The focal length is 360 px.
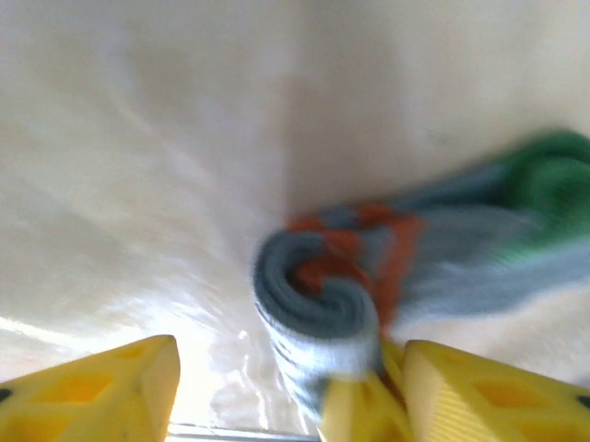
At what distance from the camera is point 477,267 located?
12.1 centimetres

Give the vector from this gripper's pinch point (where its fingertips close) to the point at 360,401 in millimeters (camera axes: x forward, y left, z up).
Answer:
(14, -21, -19)

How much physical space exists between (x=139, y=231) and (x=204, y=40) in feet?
0.160

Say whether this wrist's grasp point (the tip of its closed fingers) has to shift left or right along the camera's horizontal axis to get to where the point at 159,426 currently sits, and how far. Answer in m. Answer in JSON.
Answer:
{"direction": "left", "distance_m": 0.030}

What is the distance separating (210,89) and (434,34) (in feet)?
0.152

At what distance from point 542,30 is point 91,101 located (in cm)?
9.4

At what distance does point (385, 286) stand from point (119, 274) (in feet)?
0.268

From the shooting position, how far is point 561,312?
9.73 inches

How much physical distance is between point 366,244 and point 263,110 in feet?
0.169

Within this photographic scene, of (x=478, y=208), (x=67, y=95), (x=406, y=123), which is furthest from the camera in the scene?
(x=478, y=208)

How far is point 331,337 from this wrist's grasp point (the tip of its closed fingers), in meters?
0.011

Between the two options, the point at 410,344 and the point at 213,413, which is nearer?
the point at 410,344

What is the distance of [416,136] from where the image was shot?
3.61 inches

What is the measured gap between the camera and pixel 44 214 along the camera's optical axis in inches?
3.09

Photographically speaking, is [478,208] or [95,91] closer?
[95,91]

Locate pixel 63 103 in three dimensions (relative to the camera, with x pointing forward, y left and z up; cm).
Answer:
(6.3, 4.0, 2.1)

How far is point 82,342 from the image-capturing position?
0.386 feet

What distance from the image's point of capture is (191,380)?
0.163m

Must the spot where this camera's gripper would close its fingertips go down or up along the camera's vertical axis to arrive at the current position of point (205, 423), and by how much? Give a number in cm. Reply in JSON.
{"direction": "down", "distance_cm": 8.3}

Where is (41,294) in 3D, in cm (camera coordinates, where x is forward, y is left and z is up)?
(9.6, 6.7, -1.9)

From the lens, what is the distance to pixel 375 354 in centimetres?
10.9

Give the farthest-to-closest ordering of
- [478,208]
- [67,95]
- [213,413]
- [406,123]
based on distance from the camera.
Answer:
[213,413]
[478,208]
[406,123]
[67,95]

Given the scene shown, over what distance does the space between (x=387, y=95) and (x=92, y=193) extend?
68 millimetres

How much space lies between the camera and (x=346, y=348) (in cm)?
9.7

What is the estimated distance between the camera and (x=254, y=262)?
4.38 inches

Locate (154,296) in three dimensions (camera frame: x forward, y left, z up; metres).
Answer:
(0.110, 0.041, -0.022)

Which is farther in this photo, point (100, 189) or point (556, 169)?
point (556, 169)
